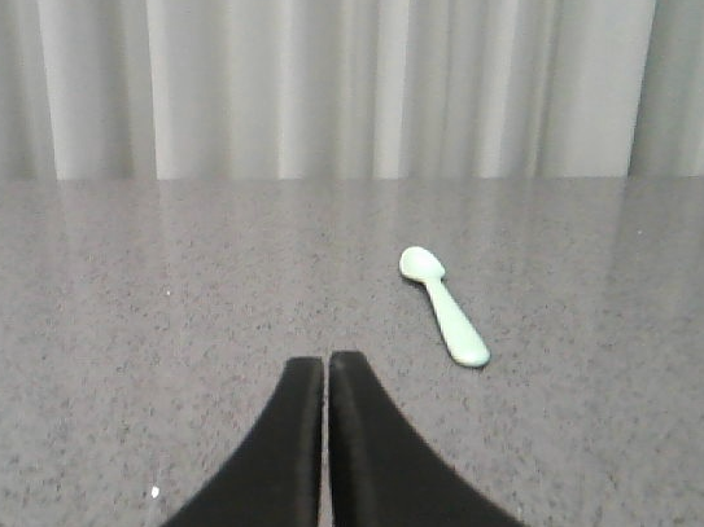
The front-to-back separation from the point at 468,386 back to the point at 584,38 is 40 cm.
The front-to-back separation from the point at 245,377 back to the point at 603,156 is 44 cm.
The point at 297,18 has a depth from the camera of 70 cm.
The camera sees the point at 91,399 at a depth of 34 cm.
The distance between the lens and the point at 23,411 is 33 cm.
The 3D distance between the point at 468,386 and the point at 91,399 comes to 20 cm.
